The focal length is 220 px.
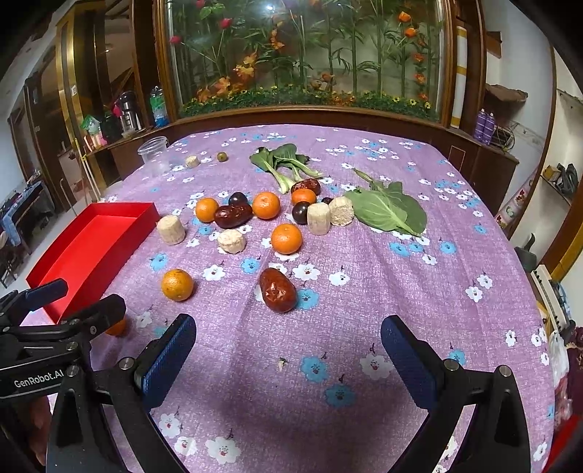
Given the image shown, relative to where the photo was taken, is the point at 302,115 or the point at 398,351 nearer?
the point at 398,351

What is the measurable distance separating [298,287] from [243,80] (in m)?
1.396

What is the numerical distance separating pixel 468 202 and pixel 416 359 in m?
0.405

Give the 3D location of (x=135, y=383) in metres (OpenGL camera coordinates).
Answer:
(-0.052, -0.045, -0.053)

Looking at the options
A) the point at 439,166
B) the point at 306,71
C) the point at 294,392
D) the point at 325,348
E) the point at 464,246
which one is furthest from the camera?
the point at 306,71

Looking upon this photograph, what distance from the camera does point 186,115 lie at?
4.046ft

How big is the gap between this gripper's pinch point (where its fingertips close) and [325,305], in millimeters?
82

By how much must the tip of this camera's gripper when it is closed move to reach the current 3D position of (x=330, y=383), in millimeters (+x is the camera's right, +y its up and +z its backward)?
(31, -66, -20)

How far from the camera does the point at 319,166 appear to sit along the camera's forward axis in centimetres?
41.4

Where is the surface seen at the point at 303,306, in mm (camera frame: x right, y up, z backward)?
(14, -52, -203)

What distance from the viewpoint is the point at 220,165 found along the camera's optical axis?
17.77 inches

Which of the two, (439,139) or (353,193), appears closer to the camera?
(353,193)

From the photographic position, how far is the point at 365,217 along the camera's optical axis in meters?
0.285

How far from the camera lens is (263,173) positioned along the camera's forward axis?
1.315ft

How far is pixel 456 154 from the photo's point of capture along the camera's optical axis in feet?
3.313

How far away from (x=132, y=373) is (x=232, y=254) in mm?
204

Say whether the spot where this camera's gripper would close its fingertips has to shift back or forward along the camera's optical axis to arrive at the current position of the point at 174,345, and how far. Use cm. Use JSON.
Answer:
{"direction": "back", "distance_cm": 5.2}

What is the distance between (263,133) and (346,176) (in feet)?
1.188

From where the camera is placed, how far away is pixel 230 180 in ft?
1.289

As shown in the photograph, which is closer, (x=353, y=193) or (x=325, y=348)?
(x=325, y=348)

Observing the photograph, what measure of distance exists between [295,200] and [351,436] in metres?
0.276

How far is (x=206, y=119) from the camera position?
1.200 metres

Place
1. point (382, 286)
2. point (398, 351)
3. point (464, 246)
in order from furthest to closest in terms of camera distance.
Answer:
point (464, 246)
point (382, 286)
point (398, 351)

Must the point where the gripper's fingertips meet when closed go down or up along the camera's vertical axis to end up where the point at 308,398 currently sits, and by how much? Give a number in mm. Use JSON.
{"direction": "down", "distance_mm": 75}

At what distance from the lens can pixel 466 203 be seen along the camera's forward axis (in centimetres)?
31.4

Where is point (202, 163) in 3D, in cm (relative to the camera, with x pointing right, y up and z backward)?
(-20.7, 21.1, -47.9)

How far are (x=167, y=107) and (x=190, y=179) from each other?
128.7 centimetres
